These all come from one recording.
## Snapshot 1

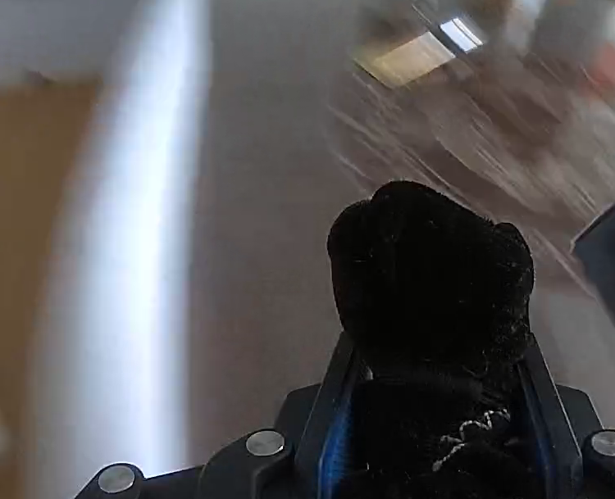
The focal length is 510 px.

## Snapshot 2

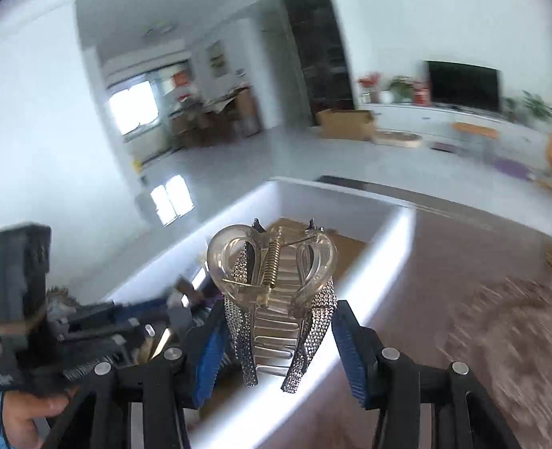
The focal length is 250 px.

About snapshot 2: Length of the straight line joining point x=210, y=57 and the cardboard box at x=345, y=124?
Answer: approx 125.4 inches
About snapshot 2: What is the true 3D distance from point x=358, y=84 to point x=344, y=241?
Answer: Roughly 116.2 inches in a straight line.
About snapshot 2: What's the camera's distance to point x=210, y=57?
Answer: About 151.8 inches from the camera.
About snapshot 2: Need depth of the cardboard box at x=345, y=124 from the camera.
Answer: The cardboard box at x=345, y=124 sits about 103.3 inches away.
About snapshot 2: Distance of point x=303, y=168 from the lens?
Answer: Around 92.7 inches.
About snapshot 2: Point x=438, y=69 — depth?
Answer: Estimated at 71.5 inches.
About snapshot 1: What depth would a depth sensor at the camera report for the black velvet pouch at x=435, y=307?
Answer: That's 4.2 inches.
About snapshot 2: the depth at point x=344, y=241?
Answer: About 18.3 inches from the camera.
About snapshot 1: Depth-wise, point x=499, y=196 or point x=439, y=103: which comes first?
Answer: Closer: point x=499, y=196
